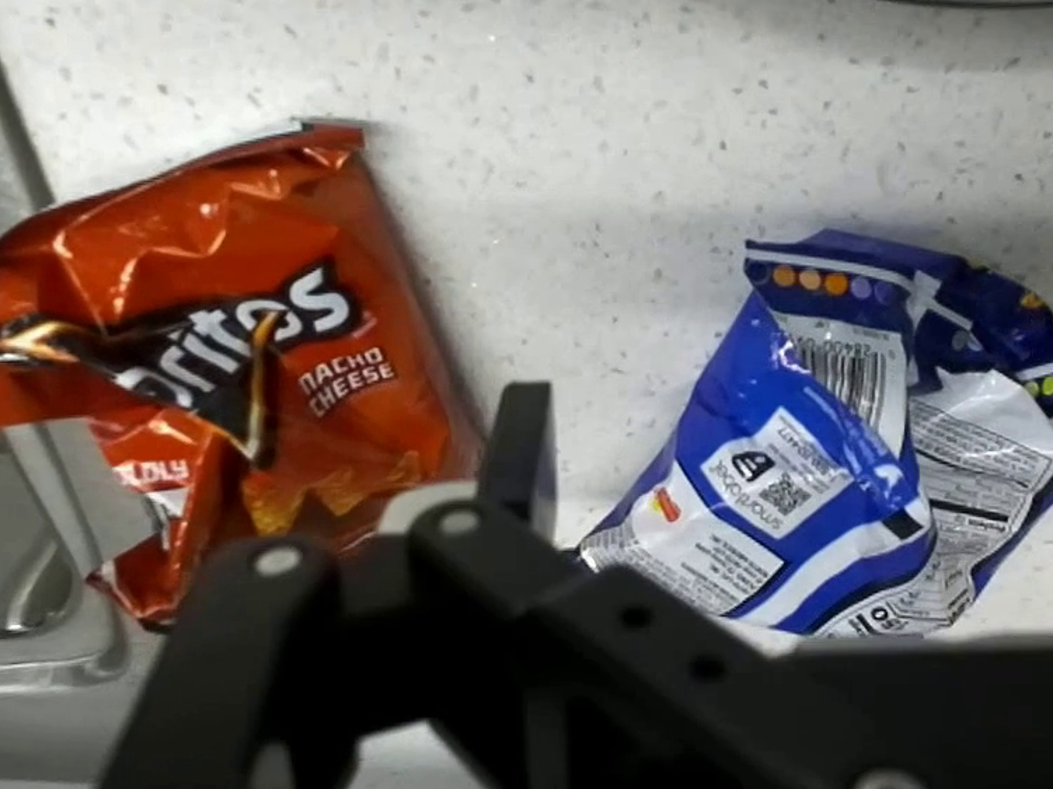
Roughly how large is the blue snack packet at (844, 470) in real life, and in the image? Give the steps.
Physical size ~ 11.2 cm
Edge pixels: (782, 629), (931, 251)
Size in pixels = sqrt((931 - 782)**2 + (629 - 251)**2) = 406 px
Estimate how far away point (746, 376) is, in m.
0.261
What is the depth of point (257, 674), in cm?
8.9
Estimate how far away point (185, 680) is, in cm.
8.8
